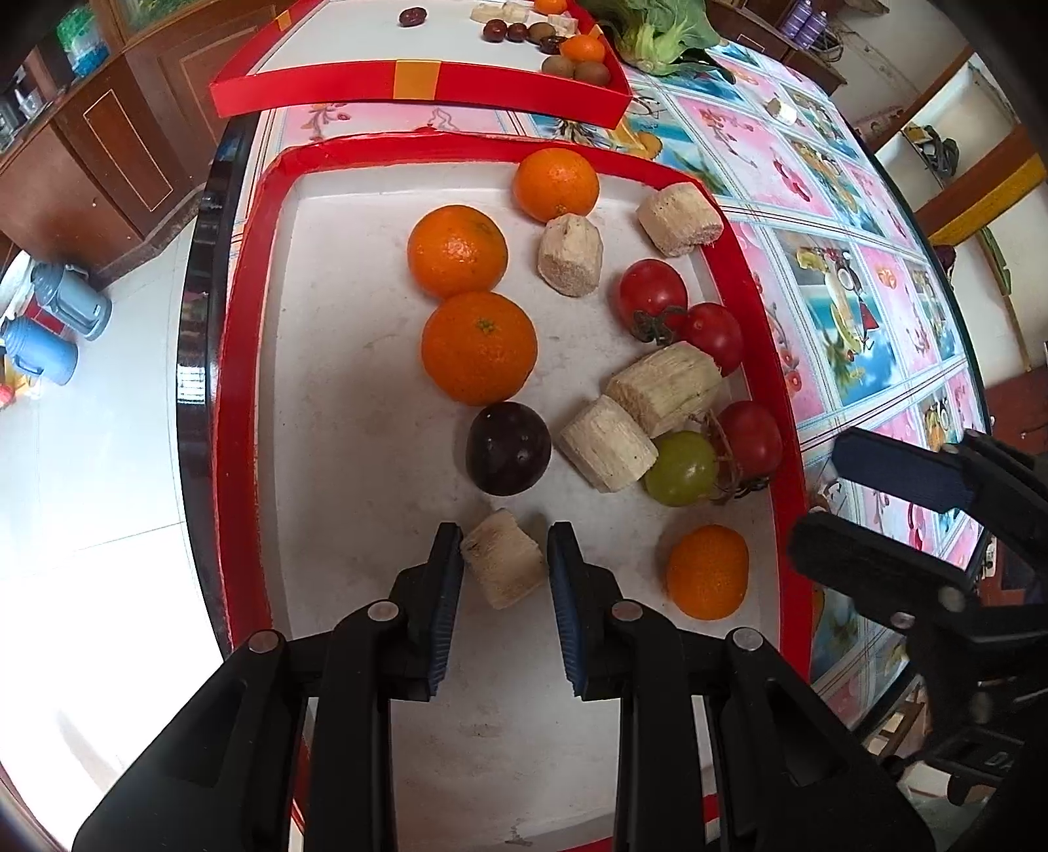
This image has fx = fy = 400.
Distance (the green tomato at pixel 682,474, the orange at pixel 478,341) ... 83 mm
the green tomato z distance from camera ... 132 mm
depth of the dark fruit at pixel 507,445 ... 115 mm
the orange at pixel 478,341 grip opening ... 35 mm
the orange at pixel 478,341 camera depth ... 113 mm
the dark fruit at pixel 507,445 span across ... 25 mm
